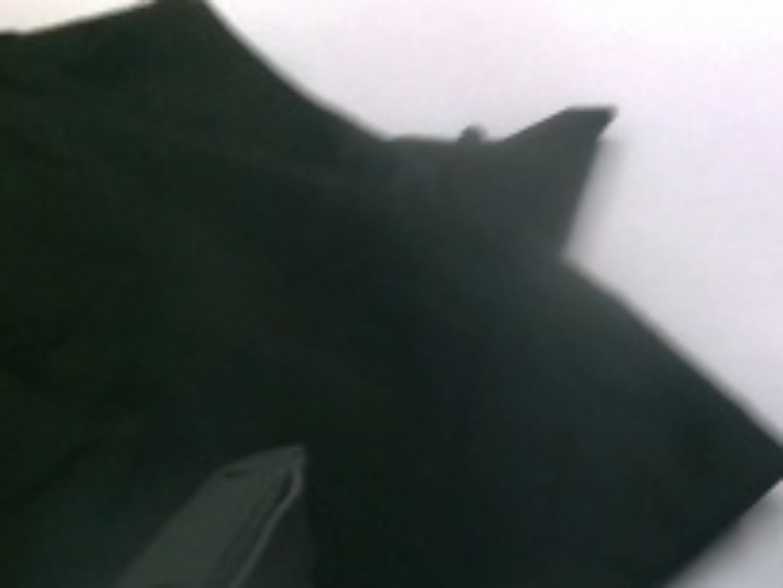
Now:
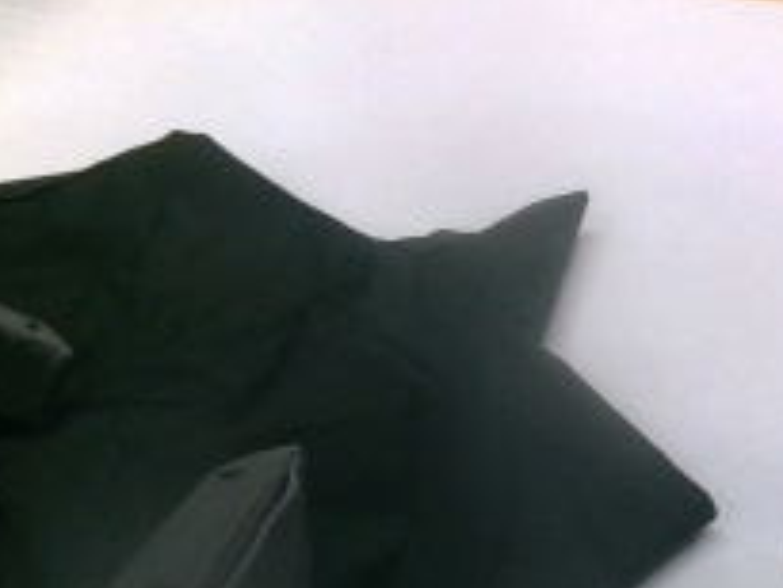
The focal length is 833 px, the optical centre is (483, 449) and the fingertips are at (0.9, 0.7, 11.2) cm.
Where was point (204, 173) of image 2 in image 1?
[200, 48]
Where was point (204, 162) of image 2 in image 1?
[200, 34]
